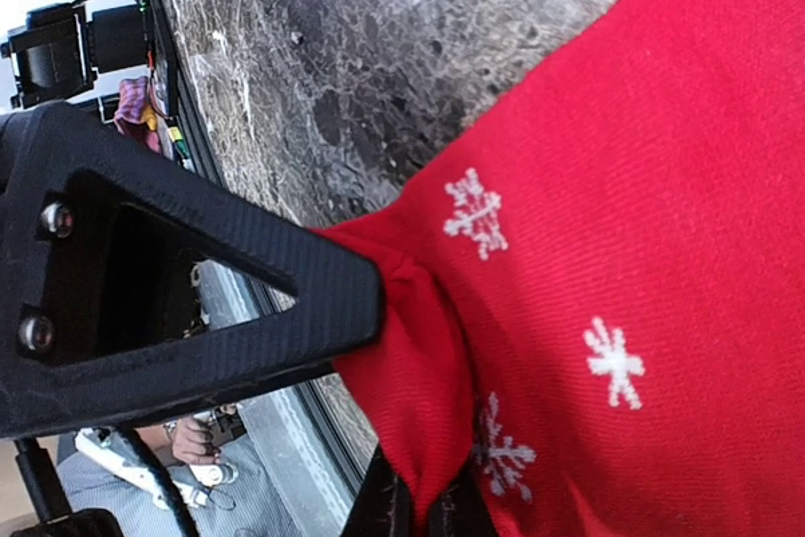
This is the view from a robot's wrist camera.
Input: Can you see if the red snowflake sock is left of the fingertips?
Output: nope
